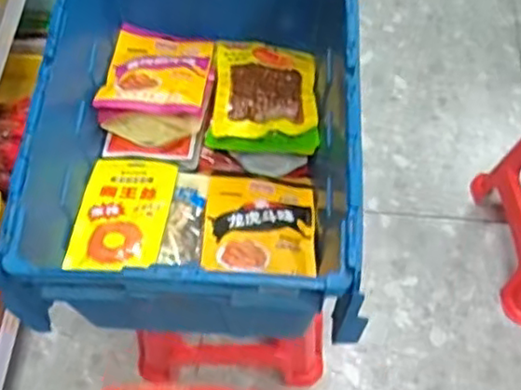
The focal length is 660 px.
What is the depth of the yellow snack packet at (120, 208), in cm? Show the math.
Opposite edges: (134, 159), (104, 270)
True span ≈ 16.9 cm
Apparent span = √((134 - 104)² + (270 - 159)²) = 115 px
Depth = focal length × true span / apparent span = 660 × 16.9 / 115 = 97.0 cm
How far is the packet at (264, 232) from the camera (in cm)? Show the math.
Opposite edges: (202, 227), (315, 227)
True span ≈ 16.5 cm
Apparent span = 315 - 202 = 113 px
Depth = focal length × true span / apparent span = 660 × 16.5 / 113 = 96.4 cm
